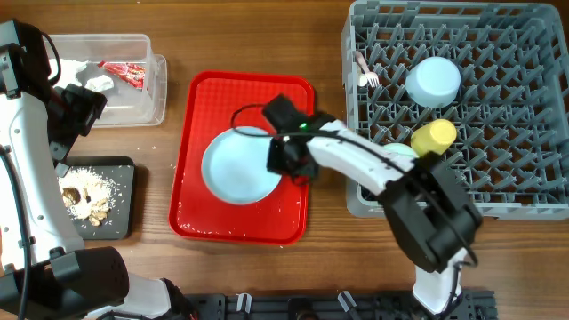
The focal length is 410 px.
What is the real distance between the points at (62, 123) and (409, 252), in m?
0.493
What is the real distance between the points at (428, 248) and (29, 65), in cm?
50.0
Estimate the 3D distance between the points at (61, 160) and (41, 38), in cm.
16.8
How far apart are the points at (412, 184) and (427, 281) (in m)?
0.184
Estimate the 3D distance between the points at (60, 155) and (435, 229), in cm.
52.2
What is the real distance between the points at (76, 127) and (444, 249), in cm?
53.0
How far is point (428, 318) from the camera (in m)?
0.693
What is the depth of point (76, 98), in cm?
61.0
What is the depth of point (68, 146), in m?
0.591
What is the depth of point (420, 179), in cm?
51.1
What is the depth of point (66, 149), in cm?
58.9
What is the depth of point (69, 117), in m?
0.564
